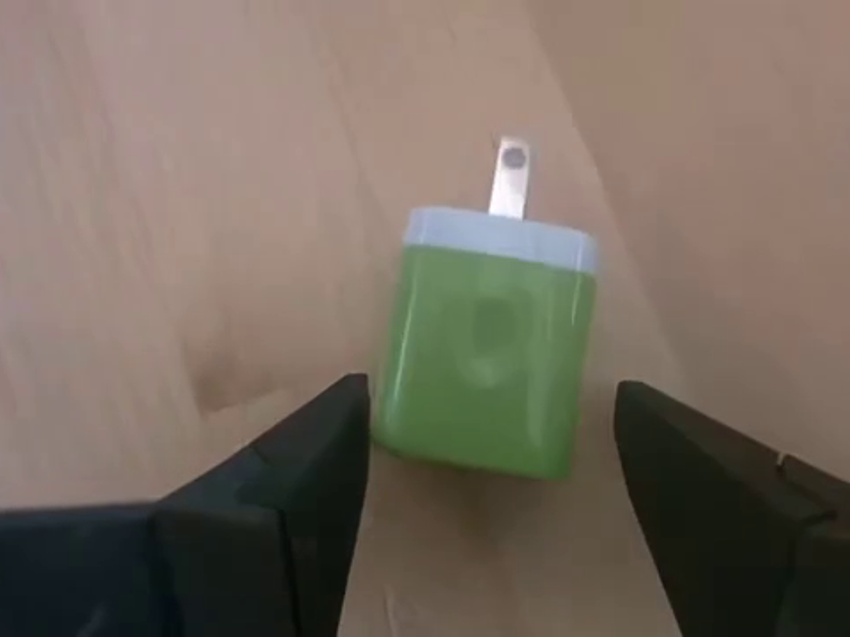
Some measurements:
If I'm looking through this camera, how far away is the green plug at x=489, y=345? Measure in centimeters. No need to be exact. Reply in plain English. The green plug at x=489, y=345 lies at roughly 8 cm from the camera.
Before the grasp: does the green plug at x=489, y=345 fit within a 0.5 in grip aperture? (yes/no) No.
